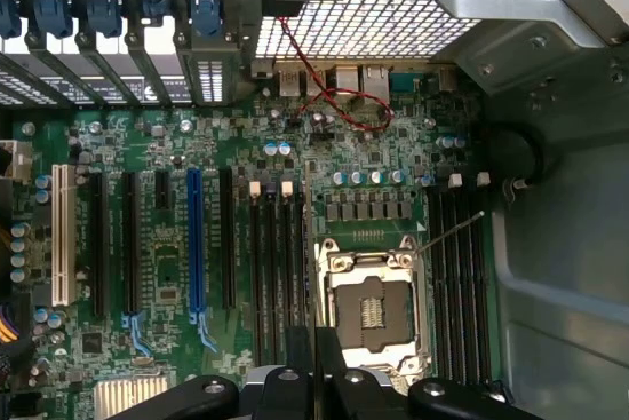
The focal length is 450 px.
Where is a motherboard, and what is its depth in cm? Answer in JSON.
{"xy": [185, 234], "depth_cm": 29.5}
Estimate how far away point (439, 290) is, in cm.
30.9
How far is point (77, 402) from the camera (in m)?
0.279
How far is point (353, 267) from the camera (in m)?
0.302
